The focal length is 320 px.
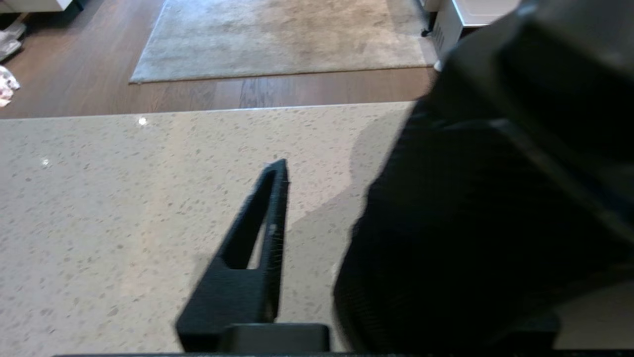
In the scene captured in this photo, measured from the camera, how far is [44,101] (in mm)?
1544

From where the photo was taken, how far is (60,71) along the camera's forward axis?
1.66m

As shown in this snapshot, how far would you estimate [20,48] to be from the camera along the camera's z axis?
1760 millimetres

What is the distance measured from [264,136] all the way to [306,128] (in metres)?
0.04

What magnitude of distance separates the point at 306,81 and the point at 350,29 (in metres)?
0.49

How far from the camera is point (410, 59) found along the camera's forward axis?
163.6 centimetres

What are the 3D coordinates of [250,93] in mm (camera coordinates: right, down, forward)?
(-320, -416, 1520)

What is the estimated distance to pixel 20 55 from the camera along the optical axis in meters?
1.73

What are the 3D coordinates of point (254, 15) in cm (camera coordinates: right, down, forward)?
(-37.6, -97.4, 188.4)

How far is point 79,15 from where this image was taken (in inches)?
75.97

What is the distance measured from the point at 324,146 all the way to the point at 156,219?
13.7 centimetres

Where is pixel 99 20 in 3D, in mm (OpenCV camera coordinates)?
(-1304, -963, 1903)

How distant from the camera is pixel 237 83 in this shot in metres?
1.56

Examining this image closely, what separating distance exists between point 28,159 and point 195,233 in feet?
0.55

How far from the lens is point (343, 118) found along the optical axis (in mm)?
282

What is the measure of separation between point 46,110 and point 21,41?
659 millimetres

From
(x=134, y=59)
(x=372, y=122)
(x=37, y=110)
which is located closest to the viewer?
(x=372, y=122)

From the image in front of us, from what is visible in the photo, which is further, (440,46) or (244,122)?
(440,46)

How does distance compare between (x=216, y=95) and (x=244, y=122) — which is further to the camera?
(x=216, y=95)

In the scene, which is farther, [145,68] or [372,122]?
[145,68]

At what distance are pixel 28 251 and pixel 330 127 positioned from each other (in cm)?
23.6

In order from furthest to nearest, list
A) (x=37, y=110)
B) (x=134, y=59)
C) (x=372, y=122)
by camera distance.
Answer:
(x=134, y=59) > (x=37, y=110) > (x=372, y=122)

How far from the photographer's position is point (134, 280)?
207 mm
